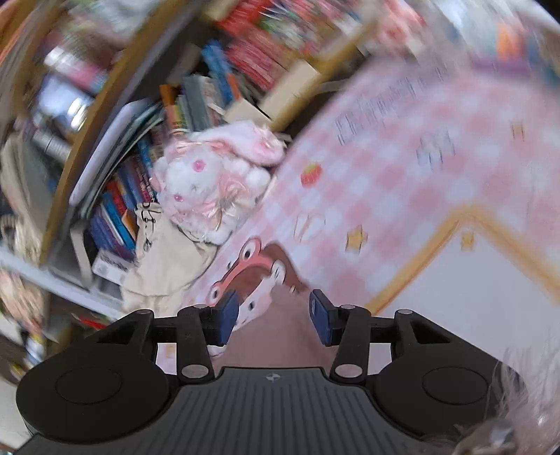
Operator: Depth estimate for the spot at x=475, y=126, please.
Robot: About 184 mm.
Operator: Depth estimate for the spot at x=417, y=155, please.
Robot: About 232 mm.
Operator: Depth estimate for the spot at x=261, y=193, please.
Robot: About 413 mm.
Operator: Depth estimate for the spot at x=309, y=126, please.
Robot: About 415 mm.
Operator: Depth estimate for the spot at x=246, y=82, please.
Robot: About 424 mm.
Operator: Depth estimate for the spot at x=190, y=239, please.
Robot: About 453 mm.
